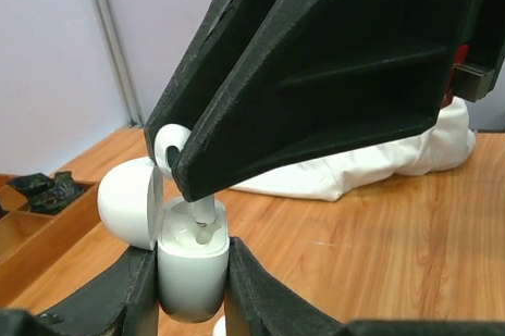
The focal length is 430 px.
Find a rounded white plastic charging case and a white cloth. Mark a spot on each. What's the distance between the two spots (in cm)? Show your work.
Rounded white plastic charging case: at (136, 214), depth: about 11.4 cm
White cloth: at (443, 147), depth: about 50.4 cm
Difference in the image plane: about 31.8 cm
Depth difference = 50.4 - 11.4 = 39.0 cm
Total distance = sqrt(difference in the image plane^2 + depth difference^2) = sqrt(31.8^2 + 39.0^2) = 50.3 cm
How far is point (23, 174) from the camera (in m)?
0.790
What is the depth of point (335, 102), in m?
0.119
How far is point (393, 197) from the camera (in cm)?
50.4
